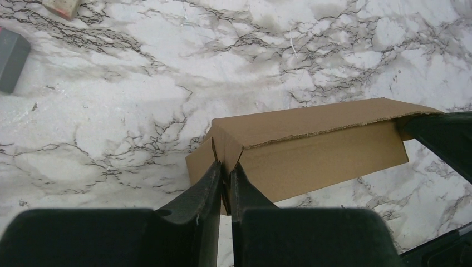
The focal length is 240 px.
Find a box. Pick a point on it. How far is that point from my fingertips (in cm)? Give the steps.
Where the fingertips would meet: pixel (226, 166), depth ≈ 14.9 cm
Box: pixel (305, 148), depth ≈ 18.6 cm
Ahead = object depth - fingertip depth = 18.6 - 14.9 = 3.7 cm
Right of the fingertips ≈ 5.9 cm
Down from the fingertips ≈ -0.9 cm
Straight-line distance = sqrt(ahead^2 + right^2 + down^2) = sqrt(3.7^2 + 5.9^2 + (-0.9)^2) = 7.0 cm
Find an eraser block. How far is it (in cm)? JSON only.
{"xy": [63, 12], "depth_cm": 19.0}
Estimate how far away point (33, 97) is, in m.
0.189
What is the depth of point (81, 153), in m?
0.201
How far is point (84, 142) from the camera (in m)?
0.202
